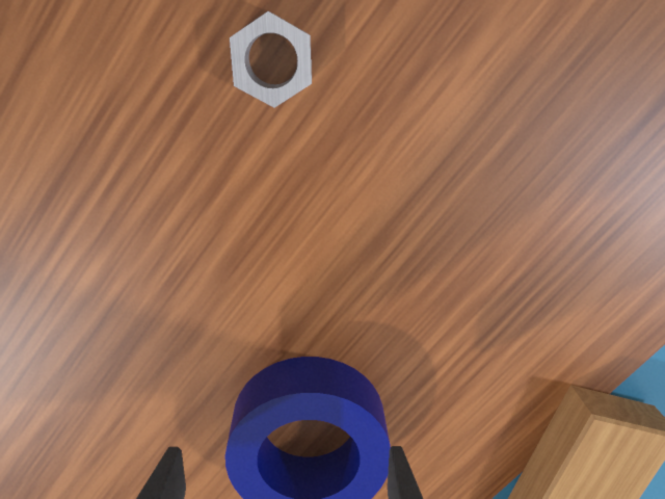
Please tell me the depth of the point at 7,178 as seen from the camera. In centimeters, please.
15.2 cm
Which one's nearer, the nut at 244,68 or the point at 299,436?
The nut at 244,68
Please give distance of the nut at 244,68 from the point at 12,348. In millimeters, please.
116 mm
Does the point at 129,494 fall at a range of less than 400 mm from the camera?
Yes
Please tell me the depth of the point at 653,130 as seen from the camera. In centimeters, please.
15.4 cm
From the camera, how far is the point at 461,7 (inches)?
5.5 in
